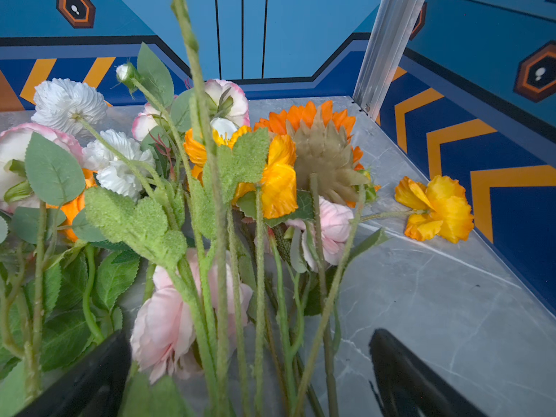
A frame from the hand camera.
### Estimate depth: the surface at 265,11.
13.9 inches

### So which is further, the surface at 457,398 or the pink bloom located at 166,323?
The pink bloom located at 166,323

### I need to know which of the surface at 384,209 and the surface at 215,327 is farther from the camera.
The surface at 384,209

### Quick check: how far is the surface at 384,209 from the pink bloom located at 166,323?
8.8 inches

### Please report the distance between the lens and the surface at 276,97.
17.6 inches

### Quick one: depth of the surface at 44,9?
11.0 inches

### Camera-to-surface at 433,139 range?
14.4 inches

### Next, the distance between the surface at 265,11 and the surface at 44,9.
11.8 inches

